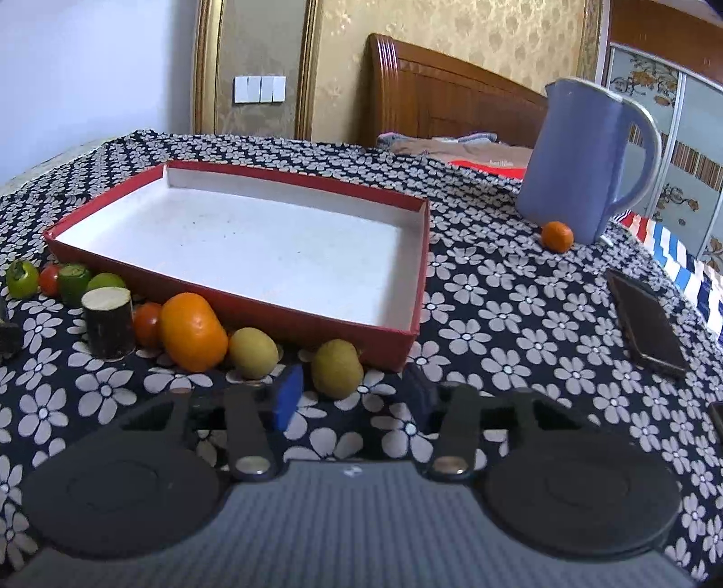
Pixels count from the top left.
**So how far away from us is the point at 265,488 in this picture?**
about 2.0 in

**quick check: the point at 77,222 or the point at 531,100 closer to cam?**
the point at 77,222

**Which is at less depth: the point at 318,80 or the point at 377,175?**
the point at 377,175

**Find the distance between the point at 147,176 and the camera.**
about 13.0 in

